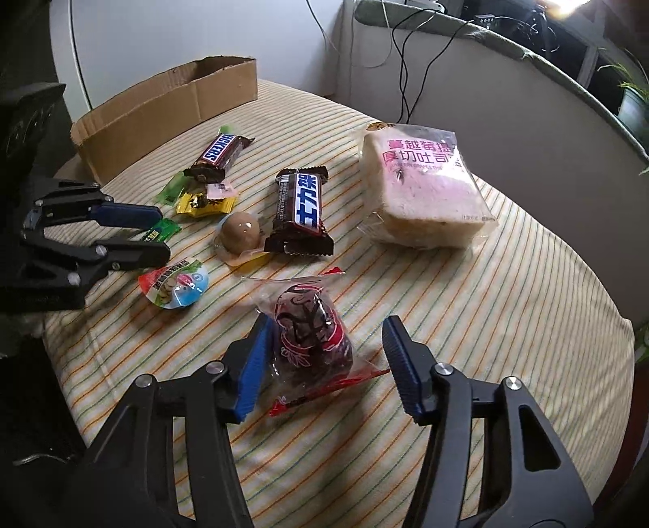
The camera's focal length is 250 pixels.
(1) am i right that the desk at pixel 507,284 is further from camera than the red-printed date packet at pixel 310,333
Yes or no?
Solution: Yes.
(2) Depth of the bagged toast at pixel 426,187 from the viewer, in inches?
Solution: Approximately 6.0 in.
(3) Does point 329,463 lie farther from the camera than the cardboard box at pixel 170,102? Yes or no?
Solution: No.
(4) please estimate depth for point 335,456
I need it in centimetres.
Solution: Approximately 9.0 cm.
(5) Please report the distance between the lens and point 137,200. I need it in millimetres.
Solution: Approximately 174 mm.
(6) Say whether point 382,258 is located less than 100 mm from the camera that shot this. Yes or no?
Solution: No.
